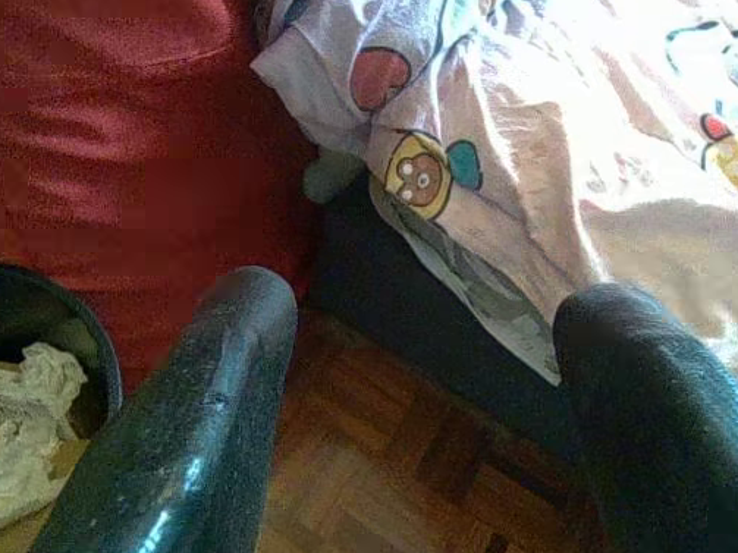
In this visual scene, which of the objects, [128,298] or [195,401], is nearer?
[195,401]

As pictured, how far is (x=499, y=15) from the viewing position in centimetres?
57.3

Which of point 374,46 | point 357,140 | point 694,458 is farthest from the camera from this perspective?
point 357,140

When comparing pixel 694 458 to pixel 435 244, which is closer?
pixel 694 458

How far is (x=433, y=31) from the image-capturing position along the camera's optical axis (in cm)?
54.0

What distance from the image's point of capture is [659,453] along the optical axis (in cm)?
6.7

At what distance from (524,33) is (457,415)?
53.0 cm

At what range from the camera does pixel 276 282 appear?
0.331 ft

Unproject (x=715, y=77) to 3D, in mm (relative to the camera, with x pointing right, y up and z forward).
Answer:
(345, 200, 580)

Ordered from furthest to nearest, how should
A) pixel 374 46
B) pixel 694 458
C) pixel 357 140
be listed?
1. pixel 357 140
2. pixel 374 46
3. pixel 694 458

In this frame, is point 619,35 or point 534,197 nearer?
point 534,197

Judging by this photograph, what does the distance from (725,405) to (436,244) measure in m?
0.576

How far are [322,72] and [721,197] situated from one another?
0.375 metres

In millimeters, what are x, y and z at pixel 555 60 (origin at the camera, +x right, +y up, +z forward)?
(175, 204, 553)

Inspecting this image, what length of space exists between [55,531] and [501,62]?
1.811ft

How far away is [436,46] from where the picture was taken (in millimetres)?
544

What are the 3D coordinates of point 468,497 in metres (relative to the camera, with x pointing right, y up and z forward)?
(0.135, -0.302, 0.806)

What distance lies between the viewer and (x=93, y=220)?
521mm

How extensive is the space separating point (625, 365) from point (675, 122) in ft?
1.798

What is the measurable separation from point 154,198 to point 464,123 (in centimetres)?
29.1

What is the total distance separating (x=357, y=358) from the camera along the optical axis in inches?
34.60

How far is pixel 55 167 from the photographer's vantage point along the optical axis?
18.22 inches

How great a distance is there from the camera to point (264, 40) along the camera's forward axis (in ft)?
1.730
